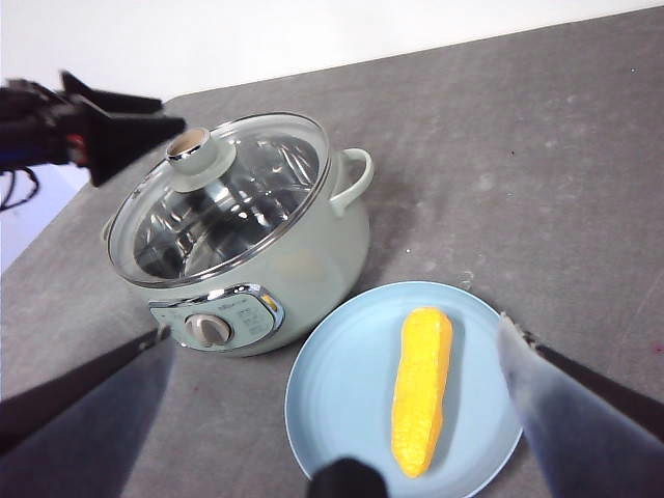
The horizontal offset in the image from the tool tip to the lid at (223, 197) is 13 centimeters left.
The corn at (420, 387) is positioned to the gripper's right.
Horizontally, the steamer at (301, 259) is offset from the gripper to the left.
To point right at the plate at (332, 405), I need to shift 1 centimeter left and 20 centimeters down.
